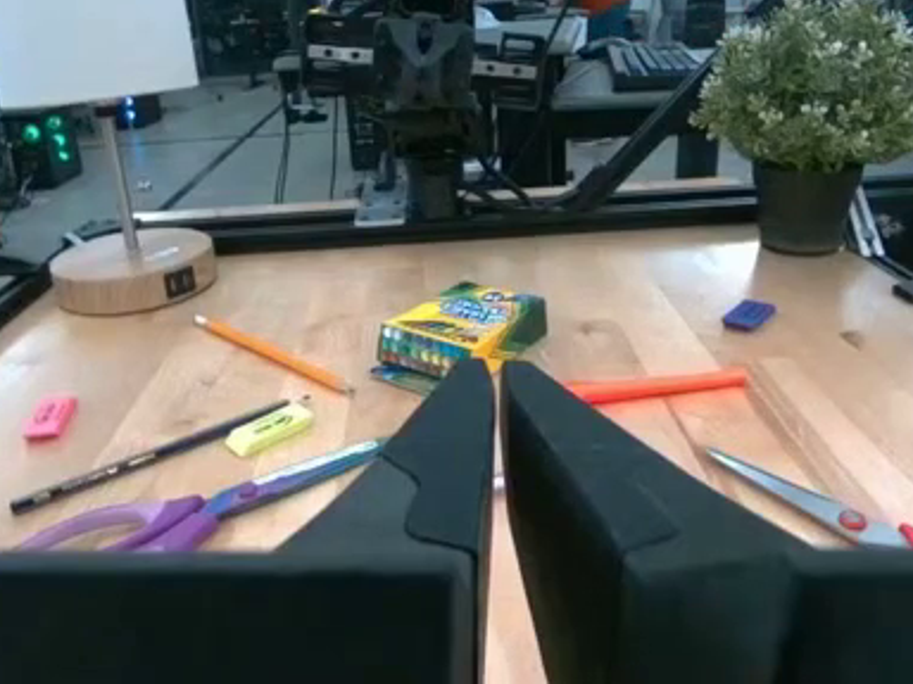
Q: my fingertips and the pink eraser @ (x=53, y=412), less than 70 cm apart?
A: yes
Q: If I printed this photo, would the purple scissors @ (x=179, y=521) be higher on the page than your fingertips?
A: No.
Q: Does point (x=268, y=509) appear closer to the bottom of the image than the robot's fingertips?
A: Yes.
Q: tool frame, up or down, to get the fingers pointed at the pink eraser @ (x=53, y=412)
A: For pointing at the pink eraser @ (x=53, y=412), the required vertical shift in gripper coordinates is down.
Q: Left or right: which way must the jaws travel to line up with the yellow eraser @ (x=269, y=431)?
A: left
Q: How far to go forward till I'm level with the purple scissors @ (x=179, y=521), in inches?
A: 8.1 in.
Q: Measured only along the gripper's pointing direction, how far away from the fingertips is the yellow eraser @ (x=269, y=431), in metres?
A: 0.286 m.
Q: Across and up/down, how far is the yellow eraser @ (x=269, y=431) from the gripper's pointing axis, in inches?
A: Aligning the claw with the yellow eraser @ (x=269, y=431) in the gripper frame takes 4.0 in to the left and 7.3 in down.
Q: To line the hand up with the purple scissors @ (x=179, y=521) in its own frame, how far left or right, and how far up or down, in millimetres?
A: To line the gripper up with the purple scissors @ (x=179, y=521) in its own frame, it should move 129 mm to the left and 185 mm down.
